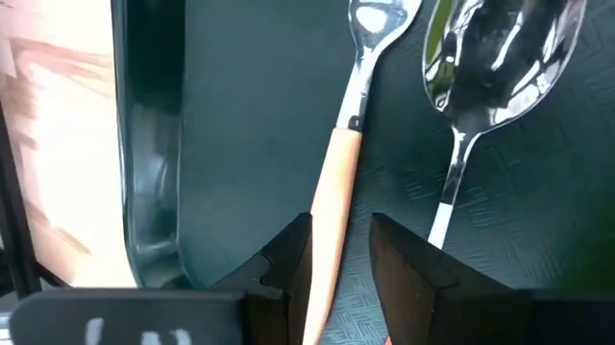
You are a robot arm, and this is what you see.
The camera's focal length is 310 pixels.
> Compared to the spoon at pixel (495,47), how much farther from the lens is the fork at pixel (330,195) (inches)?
1.3 inches
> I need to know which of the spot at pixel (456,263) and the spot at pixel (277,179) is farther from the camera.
the spot at pixel (277,179)
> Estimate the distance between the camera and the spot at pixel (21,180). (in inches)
10.5 inches
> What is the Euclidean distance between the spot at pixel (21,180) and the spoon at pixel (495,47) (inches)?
13.9 inches
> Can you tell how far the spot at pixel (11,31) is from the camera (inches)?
7.9 inches
